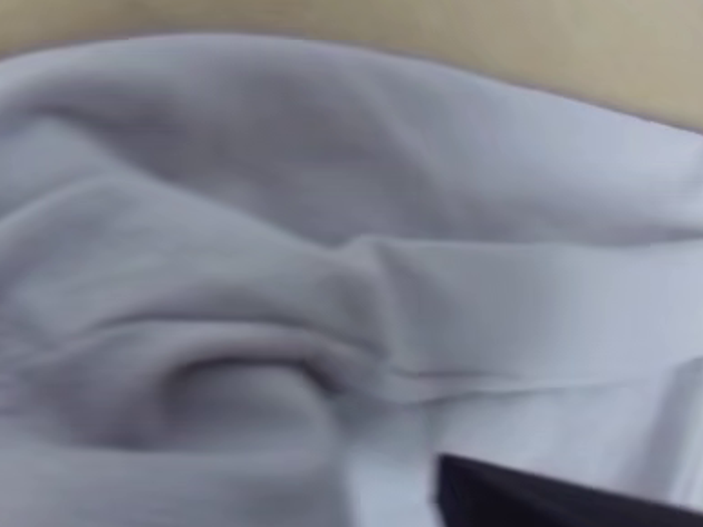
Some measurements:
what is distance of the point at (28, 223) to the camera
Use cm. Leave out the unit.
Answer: 9.1
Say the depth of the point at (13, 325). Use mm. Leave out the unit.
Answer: 88
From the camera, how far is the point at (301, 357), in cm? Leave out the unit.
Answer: 11.9
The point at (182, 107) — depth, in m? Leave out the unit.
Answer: 0.112
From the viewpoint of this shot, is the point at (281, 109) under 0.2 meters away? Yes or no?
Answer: yes
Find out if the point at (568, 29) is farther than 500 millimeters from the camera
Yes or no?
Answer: no
